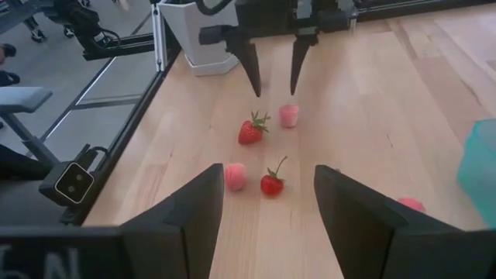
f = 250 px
How far apart are the fingertips and the small red strawberry located at (250, 136) (meters)?
It's 0.246 m.
